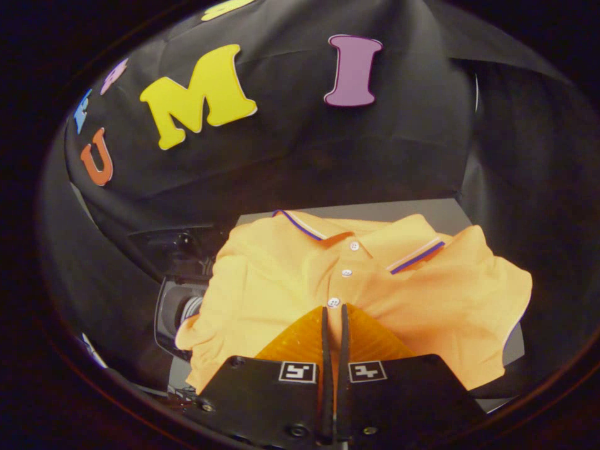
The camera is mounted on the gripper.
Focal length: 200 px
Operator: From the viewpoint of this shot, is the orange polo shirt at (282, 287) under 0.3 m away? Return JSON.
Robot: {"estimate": true}
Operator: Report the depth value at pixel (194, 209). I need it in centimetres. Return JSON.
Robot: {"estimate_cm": 73.3}
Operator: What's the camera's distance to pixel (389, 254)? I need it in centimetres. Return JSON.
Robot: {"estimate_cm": 17.1}
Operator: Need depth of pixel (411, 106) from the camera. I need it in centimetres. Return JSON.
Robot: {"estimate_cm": 39.0}
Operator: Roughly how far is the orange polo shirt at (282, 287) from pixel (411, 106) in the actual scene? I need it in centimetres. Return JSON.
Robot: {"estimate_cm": 57.5}
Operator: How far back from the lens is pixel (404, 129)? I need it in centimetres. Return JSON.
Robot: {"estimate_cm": 46.1}
